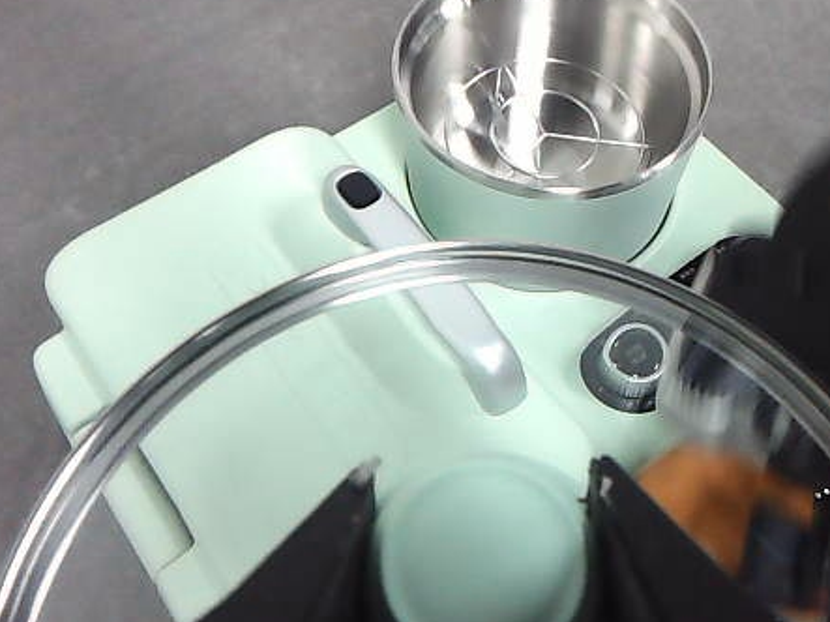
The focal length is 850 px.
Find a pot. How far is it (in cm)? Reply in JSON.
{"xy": [553, 100], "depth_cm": 47.5}
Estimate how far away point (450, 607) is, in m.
0.10
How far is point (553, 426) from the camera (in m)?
0.38
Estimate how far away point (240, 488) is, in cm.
36.8
